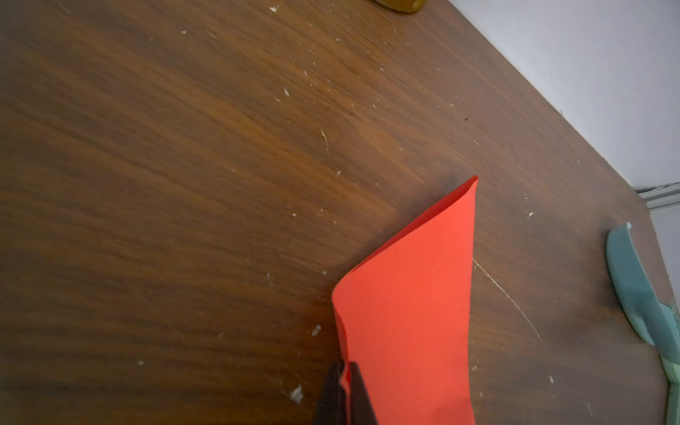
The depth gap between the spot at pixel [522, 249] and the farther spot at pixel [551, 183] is 6.2 cm.
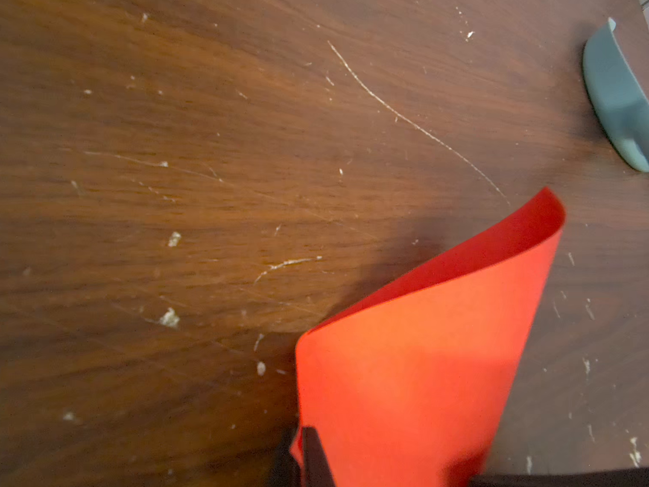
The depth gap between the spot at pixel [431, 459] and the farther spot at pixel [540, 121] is 12.3 cm.
